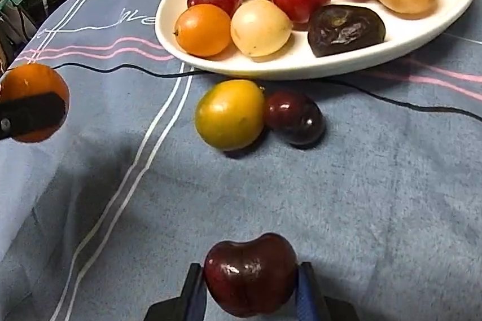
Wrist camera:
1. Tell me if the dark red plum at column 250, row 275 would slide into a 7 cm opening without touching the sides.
Yes
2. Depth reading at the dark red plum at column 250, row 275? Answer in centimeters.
11 cm
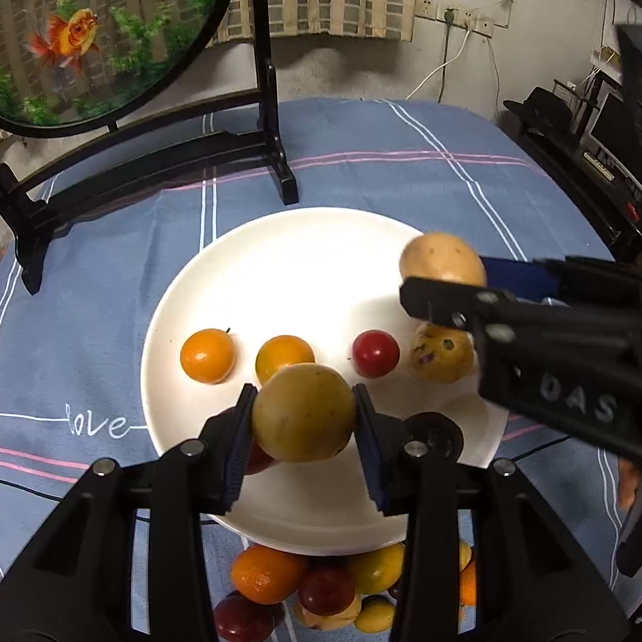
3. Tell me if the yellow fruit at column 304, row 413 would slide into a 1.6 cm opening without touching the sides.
No
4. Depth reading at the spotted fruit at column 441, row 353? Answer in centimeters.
18 cm
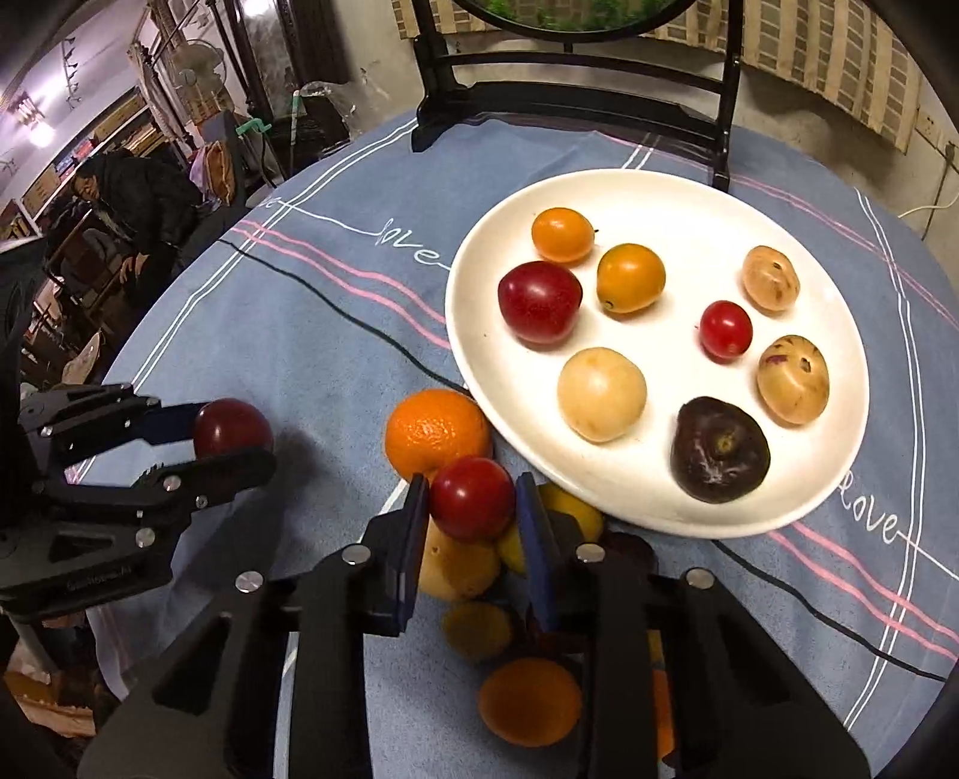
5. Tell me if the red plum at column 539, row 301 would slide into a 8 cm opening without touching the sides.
Yes
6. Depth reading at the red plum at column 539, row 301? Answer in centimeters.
16 cm
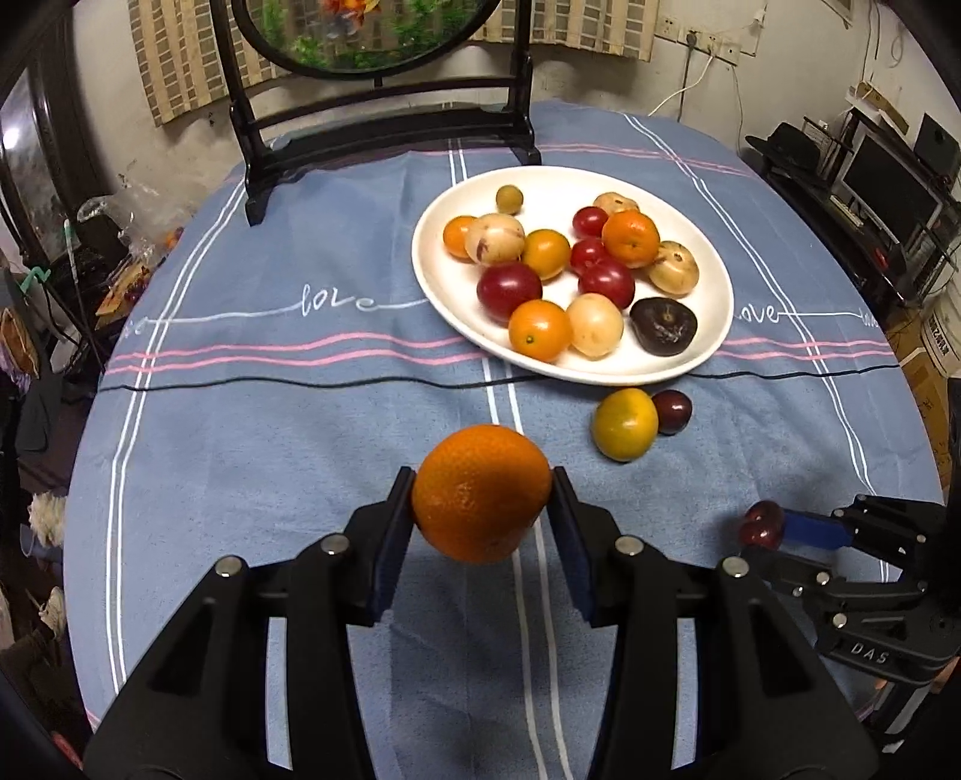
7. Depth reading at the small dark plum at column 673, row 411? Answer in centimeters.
19 cm
